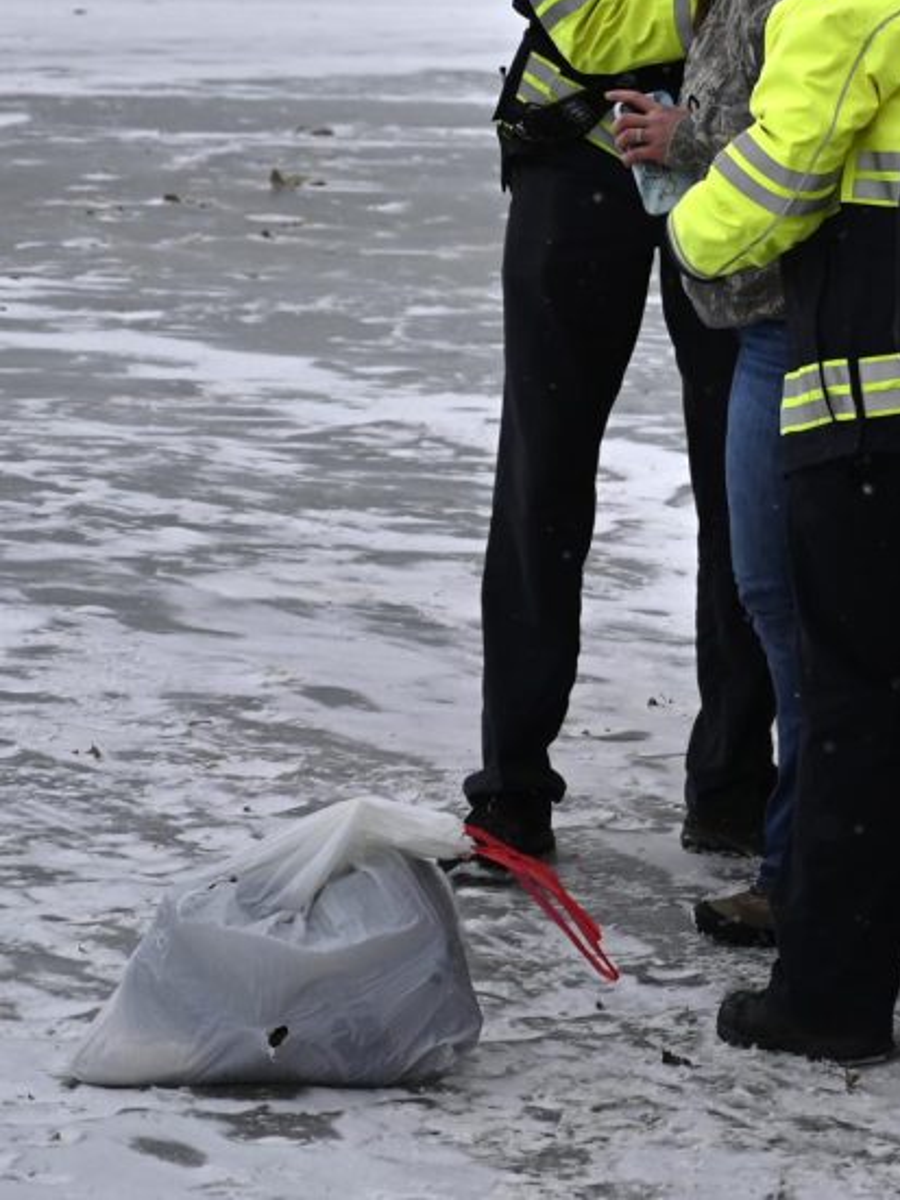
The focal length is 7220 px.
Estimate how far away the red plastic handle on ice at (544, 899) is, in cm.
910.9
